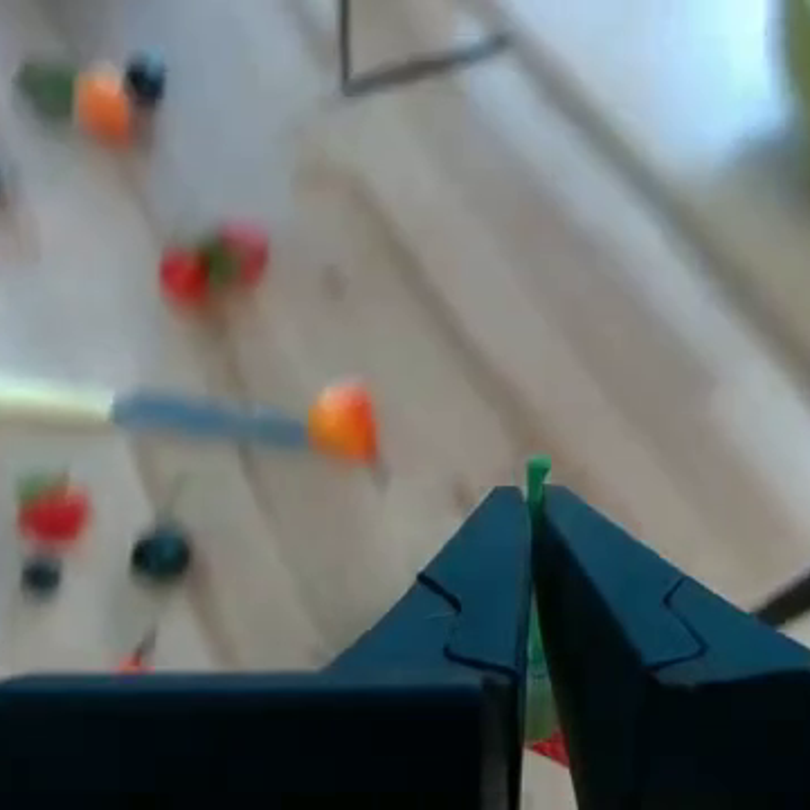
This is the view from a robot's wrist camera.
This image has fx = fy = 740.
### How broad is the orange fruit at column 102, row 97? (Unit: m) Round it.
Close to 0.03 meters.

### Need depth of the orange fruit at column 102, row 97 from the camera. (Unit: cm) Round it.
I'd estimate 43 centimeters.

